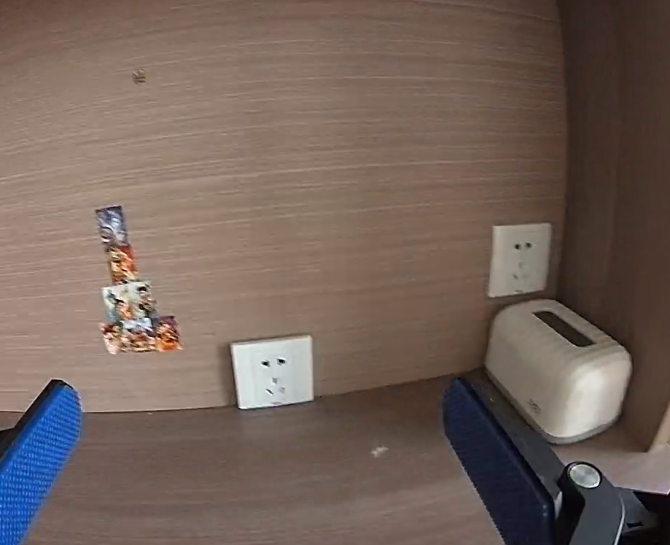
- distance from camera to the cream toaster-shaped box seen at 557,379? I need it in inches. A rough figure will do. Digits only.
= 15
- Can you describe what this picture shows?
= A wood-grain desk and back panel with wall outlets, colorful stickers and a cream rounded box with a slot on top, seen between two blue gripper fingers.
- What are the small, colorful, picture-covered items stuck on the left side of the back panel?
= Stickers
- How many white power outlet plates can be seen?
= Two
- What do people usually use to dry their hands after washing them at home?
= A towel
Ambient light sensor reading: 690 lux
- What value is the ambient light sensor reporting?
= 690 lux
